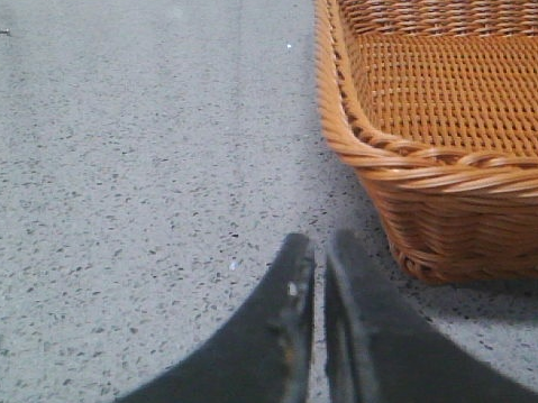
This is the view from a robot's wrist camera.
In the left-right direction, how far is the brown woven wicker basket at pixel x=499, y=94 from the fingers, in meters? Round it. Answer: right: 0.12
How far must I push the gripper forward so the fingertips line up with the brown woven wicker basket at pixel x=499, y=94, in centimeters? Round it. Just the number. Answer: 24
